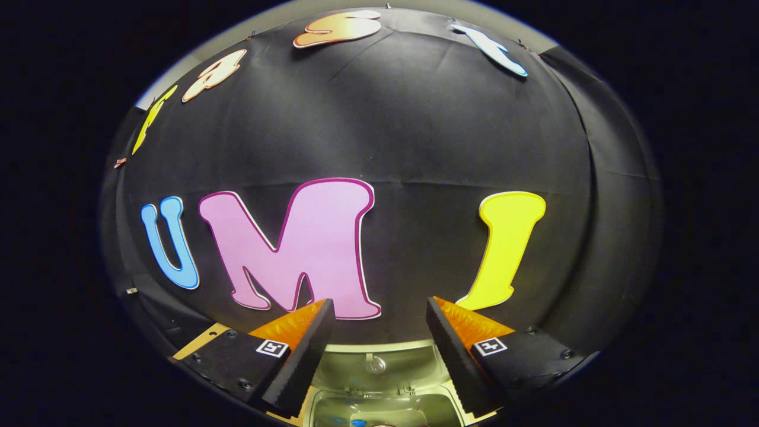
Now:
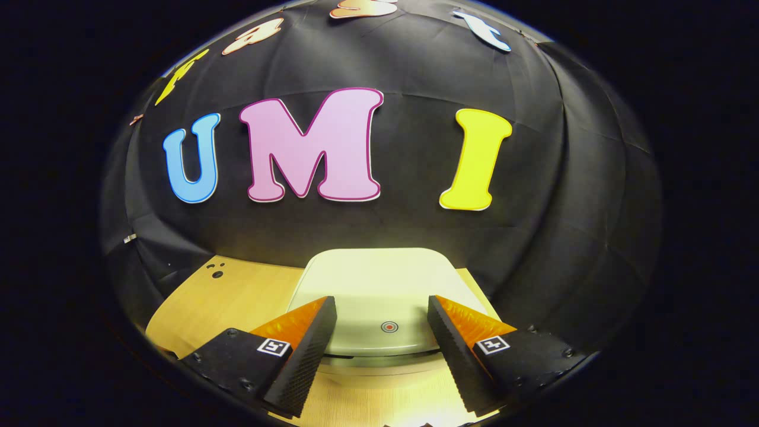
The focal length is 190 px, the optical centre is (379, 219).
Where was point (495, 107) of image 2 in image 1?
[527, 179]
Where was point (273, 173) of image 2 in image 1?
[252, 285]
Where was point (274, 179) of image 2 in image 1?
[255, 291]
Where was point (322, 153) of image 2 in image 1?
[303, 274]
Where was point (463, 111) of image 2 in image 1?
[489, 199]
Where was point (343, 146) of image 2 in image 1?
[328, 267]
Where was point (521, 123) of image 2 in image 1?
[554, 191]
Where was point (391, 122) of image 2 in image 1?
[388, 231]
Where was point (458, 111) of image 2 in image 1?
[482, 202]
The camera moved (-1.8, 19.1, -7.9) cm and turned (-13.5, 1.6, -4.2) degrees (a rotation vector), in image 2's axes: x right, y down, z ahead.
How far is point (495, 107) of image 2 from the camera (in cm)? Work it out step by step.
In image 1: (527, 179)
Lens distortion: too large to triangulate
Depth by eye ≈ 32.2 cm
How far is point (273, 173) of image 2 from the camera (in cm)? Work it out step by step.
In image 1: (252, 285)
Lens distortion: too large to triangulate
Depth by eye ≈ 40.6 cm
